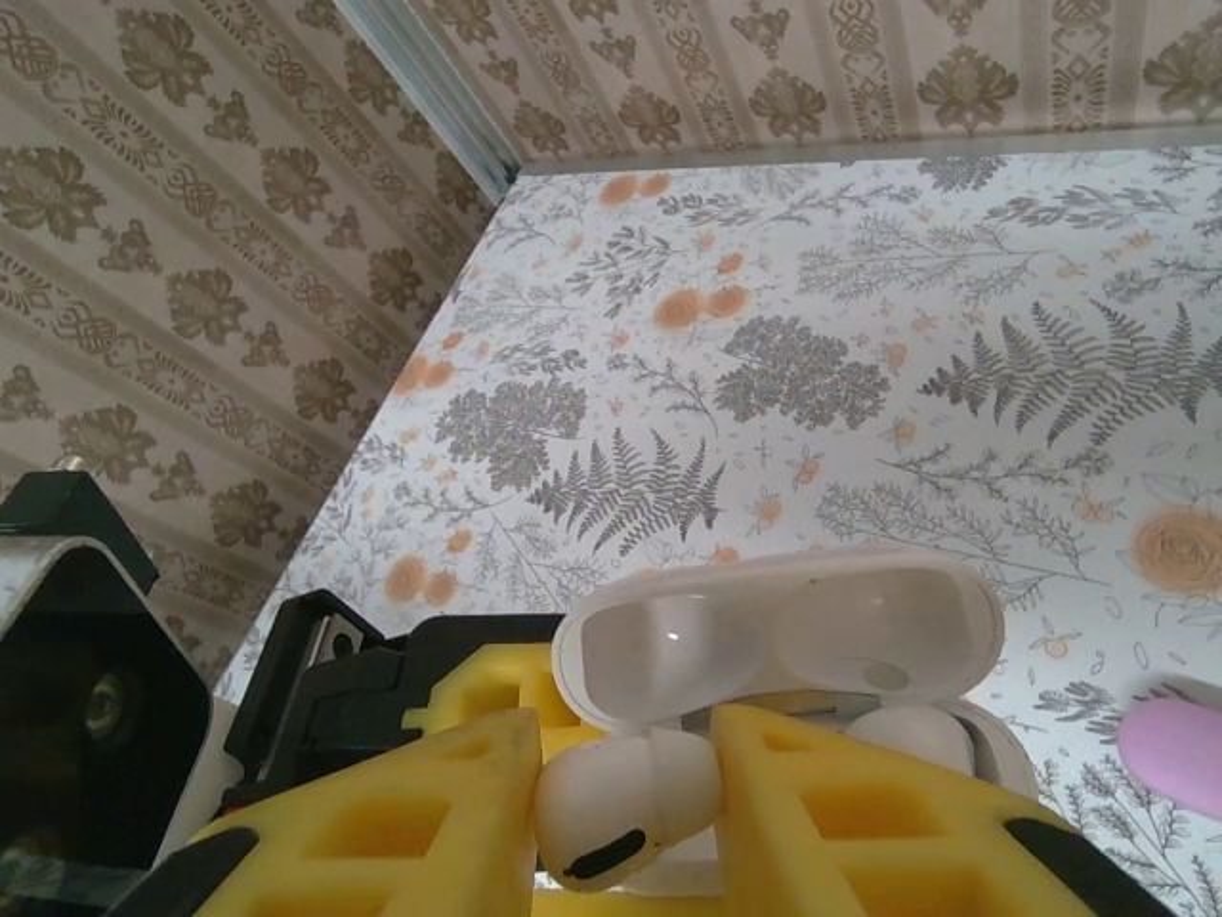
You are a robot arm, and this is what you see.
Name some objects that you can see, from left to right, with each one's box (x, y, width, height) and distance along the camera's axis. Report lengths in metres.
- white earbud charging case: [552, 548, 485, 348]; 0.098 m
- purple plastic object: [1117, 699, 105, 121]; 0.309 m

